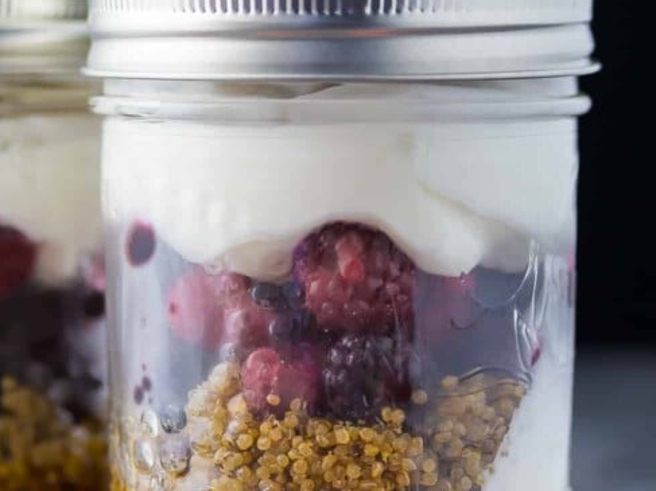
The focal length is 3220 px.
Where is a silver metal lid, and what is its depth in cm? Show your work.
Position in the image: (341, 28)
Edges: (90, 28), (587, 28)
Size in the image = 587 - 90 = 497 px
Physical size ~ 8.5 cm
Distance = focal length * physical size / size in the image = 3220 * 8.5 / 497 = 55.1 cm
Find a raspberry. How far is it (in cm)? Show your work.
Position in the image: (356, 280)
Edges: (301, 242), (411, 318)
Size in the image = sqrt((411 - 301)**2 + (318 - 242)**2) = 134 px
Physical size ~ 2.3 cm
Distance = focal length * physical size / size in the image = 3220 * 2.3 / 134 = 55.3 cm
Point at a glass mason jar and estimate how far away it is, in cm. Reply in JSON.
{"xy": [342, 330], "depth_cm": 55.1}
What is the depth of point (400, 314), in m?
0.552
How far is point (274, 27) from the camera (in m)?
0.551
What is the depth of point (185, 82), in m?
0.563
